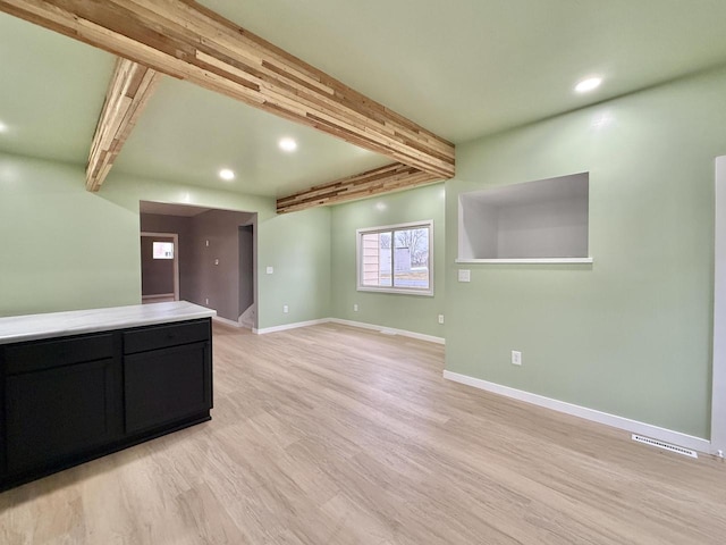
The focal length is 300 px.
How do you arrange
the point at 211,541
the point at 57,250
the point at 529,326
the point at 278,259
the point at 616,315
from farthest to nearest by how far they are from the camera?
the point at 278,259
the point at 57,250
the point at 529,326
the point at 616,315
the point at 211,541

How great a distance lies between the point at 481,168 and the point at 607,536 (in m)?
2.85

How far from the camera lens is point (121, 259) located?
158 inches

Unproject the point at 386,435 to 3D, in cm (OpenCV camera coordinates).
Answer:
(18, 125, 227)

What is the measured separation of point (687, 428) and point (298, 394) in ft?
10.1

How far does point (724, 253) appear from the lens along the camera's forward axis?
195 centimetres

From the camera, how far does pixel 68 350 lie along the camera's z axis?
1865 millimetres

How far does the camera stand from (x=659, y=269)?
7.16ft

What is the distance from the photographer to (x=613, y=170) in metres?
2.35

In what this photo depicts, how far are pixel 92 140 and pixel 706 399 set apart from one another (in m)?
5.65

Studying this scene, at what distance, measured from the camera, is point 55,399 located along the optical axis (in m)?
1.84

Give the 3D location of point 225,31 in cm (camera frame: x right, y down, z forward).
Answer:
(-70, -122, 150)

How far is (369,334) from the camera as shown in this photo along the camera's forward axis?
555 cm

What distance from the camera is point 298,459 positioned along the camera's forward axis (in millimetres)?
1987

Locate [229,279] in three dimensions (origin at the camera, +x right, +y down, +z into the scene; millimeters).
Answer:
(-3000, 166, 6664)

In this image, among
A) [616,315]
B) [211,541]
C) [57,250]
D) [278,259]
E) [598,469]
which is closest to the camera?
[211,541]

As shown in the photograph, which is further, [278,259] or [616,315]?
[278,259]

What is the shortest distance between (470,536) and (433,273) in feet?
12.7

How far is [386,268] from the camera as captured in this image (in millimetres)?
5879

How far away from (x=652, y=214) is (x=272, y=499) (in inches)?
126

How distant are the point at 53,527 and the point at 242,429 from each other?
1060 mm

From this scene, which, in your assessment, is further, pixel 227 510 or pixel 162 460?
pixel 162 460

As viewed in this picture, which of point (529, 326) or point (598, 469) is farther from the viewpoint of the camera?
point (529, 326)
